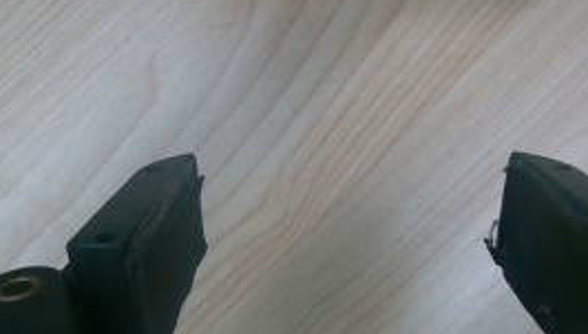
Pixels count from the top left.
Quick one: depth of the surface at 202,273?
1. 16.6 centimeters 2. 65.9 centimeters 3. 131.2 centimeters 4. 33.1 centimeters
1
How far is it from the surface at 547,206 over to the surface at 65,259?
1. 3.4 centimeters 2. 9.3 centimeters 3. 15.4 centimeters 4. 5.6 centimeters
3
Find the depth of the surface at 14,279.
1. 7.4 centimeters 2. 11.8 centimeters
1
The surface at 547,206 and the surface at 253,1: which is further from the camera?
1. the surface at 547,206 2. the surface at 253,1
2
